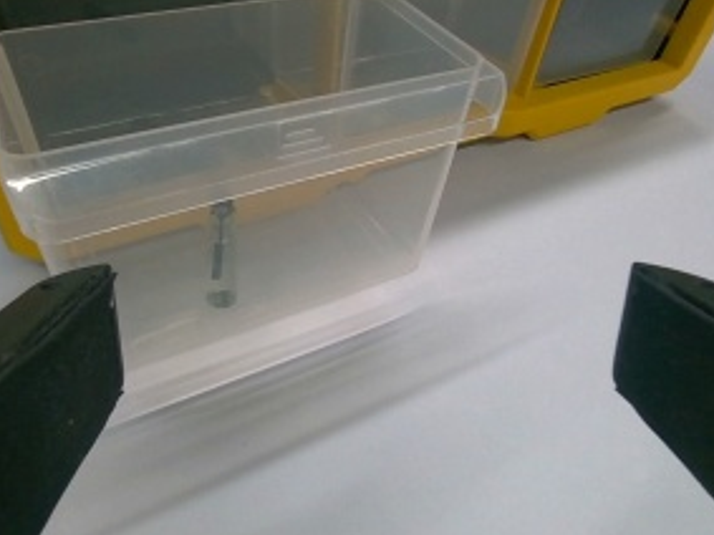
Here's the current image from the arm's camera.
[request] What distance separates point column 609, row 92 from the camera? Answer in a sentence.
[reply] In this image, the depth of point column 609, row 92 is roughly 12.7 in.
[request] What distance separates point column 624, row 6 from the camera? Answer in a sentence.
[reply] In this image, the depth of point column 624, row 6 is roughly 12.0 in.
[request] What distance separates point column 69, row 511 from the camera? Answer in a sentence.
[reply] In this image, the depth of point column 69, row 511 is roughly 5.9 in.
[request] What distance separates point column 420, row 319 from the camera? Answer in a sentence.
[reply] In this image, the depth of point column 420, row 319 is roughly 8.5 in.
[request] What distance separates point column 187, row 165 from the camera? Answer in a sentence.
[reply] In this image, the depth of point column 187, row 165 is roughly 4.3 in.
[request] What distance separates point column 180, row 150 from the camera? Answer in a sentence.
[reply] In this image, the depth of point column 180, row 150 is roughly 4.2 in.
